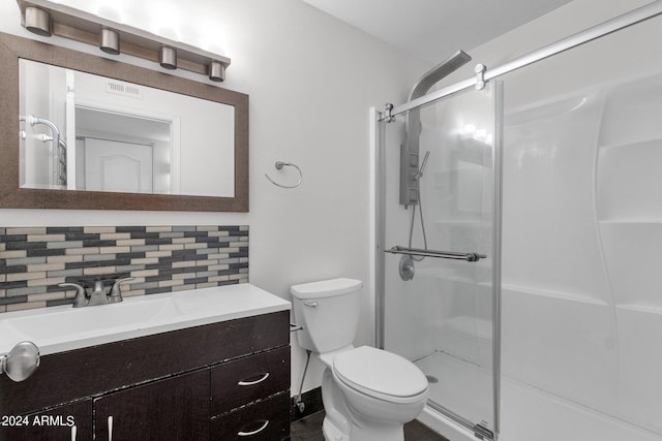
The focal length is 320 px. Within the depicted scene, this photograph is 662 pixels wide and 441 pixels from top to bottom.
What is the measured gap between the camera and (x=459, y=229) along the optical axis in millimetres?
1814

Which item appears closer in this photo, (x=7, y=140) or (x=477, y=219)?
(x=7, y=140)

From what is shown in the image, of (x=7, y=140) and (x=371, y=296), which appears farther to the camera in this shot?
(x=371, y=296)

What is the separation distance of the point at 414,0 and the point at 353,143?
2.94 feet

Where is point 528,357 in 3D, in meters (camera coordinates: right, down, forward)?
(1.30, 0.91, 2.11)

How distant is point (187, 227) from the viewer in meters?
1.54

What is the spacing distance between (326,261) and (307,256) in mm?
152

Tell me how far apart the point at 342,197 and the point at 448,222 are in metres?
0.68

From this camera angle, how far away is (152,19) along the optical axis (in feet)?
4.73

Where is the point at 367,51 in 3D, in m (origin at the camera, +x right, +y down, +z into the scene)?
(0.26, -1.19, 2.24)

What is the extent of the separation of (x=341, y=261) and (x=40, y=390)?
1544 mm

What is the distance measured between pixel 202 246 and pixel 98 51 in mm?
932

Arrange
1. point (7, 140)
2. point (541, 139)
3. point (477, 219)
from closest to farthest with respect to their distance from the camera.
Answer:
point (7, 140) → point (477, 219) → point (541, 139)

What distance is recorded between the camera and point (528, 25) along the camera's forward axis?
2.20m

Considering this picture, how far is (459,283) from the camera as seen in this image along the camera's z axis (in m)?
1.87

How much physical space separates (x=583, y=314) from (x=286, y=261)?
1.79m

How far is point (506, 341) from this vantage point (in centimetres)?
223

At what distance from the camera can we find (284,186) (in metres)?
1.86

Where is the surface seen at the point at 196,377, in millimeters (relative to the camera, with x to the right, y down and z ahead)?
(-471, 549, 1116)

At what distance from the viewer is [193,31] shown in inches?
61.1

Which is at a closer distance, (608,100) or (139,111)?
(139,111)

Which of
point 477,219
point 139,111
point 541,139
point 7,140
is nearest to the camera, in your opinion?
point 7,140

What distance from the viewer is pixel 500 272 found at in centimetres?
159
